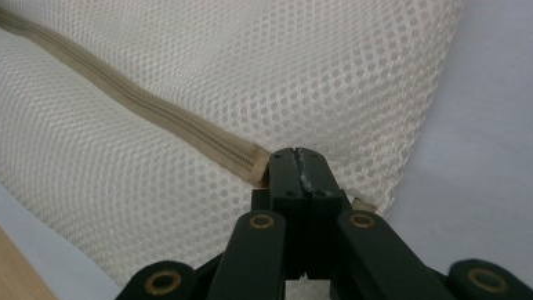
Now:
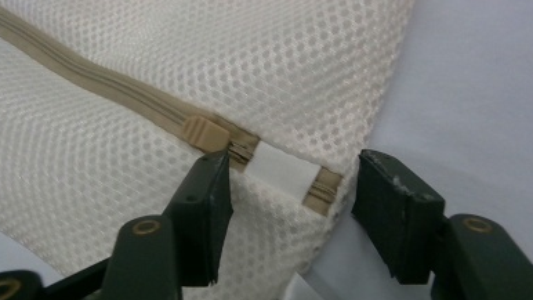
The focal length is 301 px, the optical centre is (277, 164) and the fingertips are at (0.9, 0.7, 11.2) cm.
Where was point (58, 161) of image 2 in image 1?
[117, 182]
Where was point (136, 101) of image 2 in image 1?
[183, 130]
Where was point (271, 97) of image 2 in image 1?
[308, 130]
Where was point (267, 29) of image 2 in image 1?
[306, 66]
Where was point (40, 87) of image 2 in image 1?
[105, 116]
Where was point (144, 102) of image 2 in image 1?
[190, 131]
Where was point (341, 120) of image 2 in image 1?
[375, 153]
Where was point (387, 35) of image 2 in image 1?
[423, 70]
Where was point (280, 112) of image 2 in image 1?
[316, 144]
